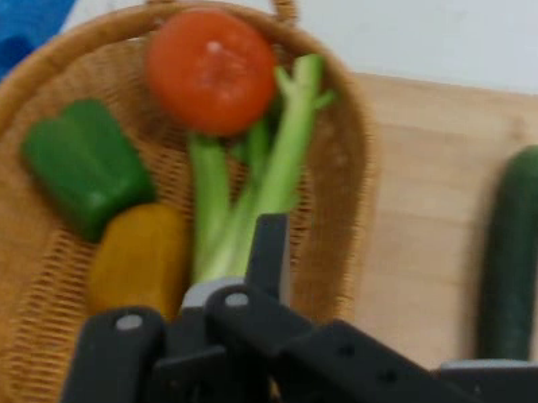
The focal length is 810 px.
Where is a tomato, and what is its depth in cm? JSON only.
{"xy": [212, 65], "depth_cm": 53.4}
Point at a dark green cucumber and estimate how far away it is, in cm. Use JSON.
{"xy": [517, 224], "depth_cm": 53.0}
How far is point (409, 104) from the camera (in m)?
0.627
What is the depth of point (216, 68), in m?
0.534
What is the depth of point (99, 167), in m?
0.521
